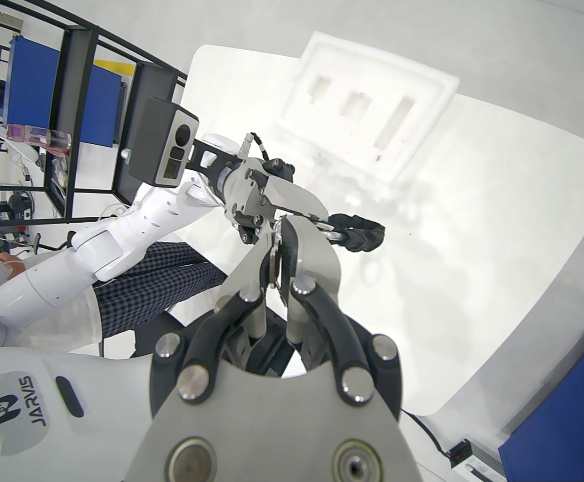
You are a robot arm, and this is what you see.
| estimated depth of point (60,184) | 0.81 metres |
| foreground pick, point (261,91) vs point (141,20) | Point (261,91) |
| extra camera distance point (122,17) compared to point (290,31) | 0.59 metres |
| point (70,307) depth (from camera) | 0.63 metres |
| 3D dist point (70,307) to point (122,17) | 2.57 metres |
